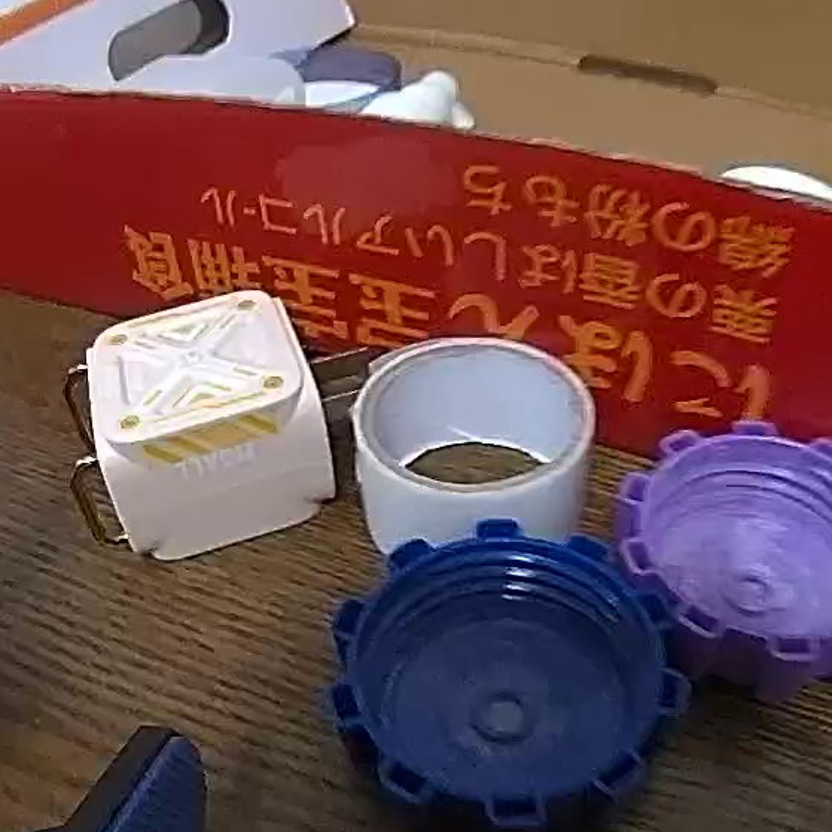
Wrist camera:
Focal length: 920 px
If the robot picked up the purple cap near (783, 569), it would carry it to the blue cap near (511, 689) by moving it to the left in the frame.
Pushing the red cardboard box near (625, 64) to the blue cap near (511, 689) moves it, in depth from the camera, closer
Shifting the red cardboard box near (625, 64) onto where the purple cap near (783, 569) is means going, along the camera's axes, 5 millimetres to the right, 187 millimetres down and 196 millimetres back.
